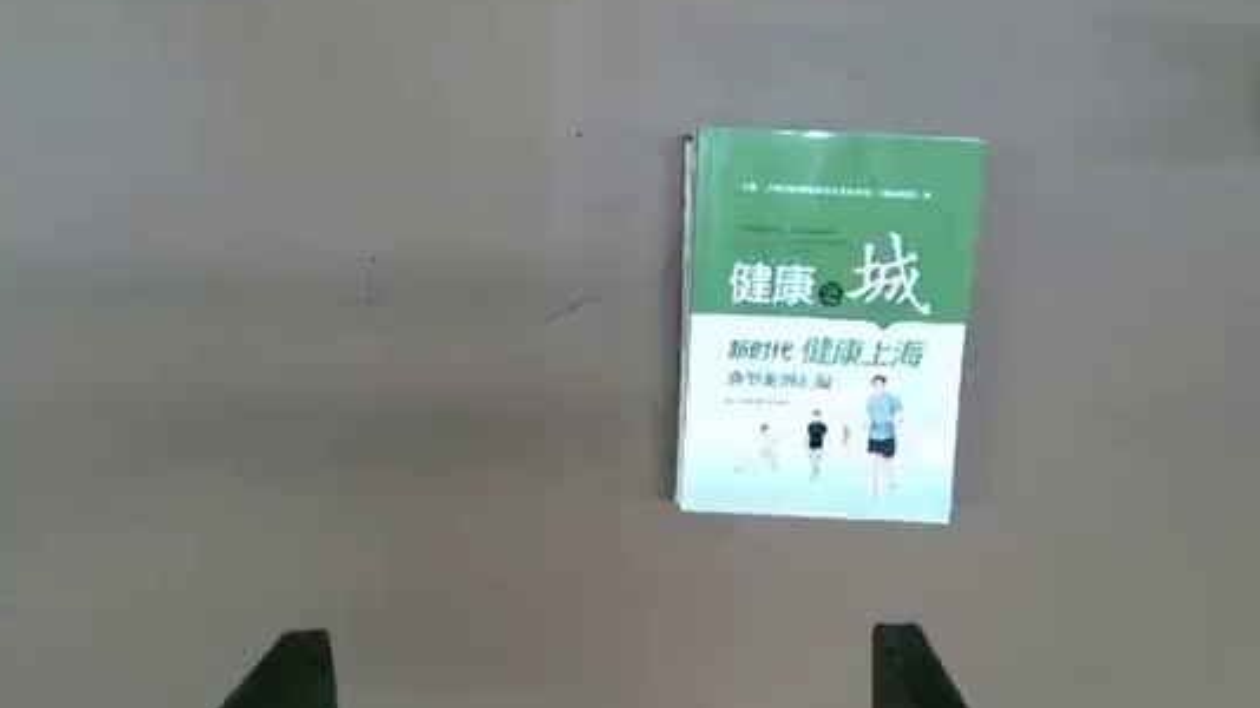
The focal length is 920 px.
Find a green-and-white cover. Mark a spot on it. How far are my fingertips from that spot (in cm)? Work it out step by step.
Where the fingertips would meet: at (611, 631), depth: about 15.6 cm
Green-and-white cover: at (829, 241), depth: about 55.7 cm
Ahead = object depth - fingertip depth = 55.7 - 15.6 = 40.1 cm
Right of the fingertips: about 11.1 cm
Down from the fingertips: about -9.7 cm
Distance = sqrt(ahead^2 + right^2 + down^2) = sqrt(40.1^2 + 11.1^2 + (-9.7)^2) = 42.7 cm
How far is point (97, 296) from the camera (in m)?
0.591
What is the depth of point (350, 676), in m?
0.629
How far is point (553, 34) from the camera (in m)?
0.577
